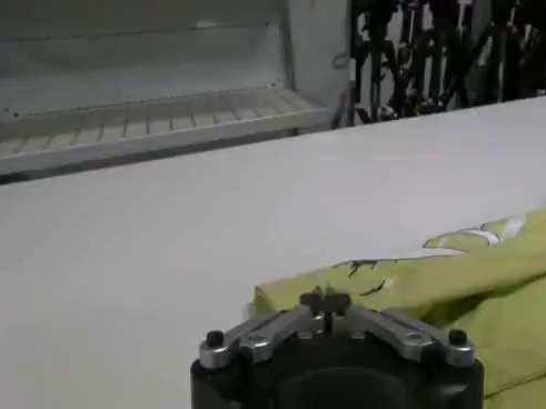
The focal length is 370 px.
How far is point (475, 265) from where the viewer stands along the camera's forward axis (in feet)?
0.93

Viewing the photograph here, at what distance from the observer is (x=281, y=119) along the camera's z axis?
998mm

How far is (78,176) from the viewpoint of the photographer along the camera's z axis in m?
0.56

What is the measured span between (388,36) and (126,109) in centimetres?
83.9

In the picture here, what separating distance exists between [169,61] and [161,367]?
113.3 centimetres

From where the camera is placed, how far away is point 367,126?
2.190 ft

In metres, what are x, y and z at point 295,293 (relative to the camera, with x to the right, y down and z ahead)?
(0.018, 0.069, 0.283)

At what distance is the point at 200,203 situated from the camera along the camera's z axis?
45.3 centimetres

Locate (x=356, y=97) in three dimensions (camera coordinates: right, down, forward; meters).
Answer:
(0.289, -0.371, 1.254)

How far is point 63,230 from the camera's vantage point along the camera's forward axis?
424 mm

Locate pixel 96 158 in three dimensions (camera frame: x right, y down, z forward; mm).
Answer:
(-418, -109, 907)

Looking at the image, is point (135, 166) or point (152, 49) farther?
point (152, 49)

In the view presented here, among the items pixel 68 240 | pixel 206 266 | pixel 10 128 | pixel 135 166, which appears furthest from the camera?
pixel 10 128

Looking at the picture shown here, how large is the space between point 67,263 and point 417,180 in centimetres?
40.4

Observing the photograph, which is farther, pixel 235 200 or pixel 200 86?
pixel 200 86

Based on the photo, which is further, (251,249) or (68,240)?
(68,240)

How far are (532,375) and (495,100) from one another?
1380 millimetres

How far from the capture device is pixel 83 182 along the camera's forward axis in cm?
53.5

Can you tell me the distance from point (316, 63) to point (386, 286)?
1.24 metres

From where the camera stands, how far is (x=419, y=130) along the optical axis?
63.2 cm

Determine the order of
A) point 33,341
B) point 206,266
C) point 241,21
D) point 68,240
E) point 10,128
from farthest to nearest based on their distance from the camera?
point 241,21 → point 10,128 → point 68,240 → point 206,266 → point 33,341

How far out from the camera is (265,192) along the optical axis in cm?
46.3

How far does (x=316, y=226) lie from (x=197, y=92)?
1.01m
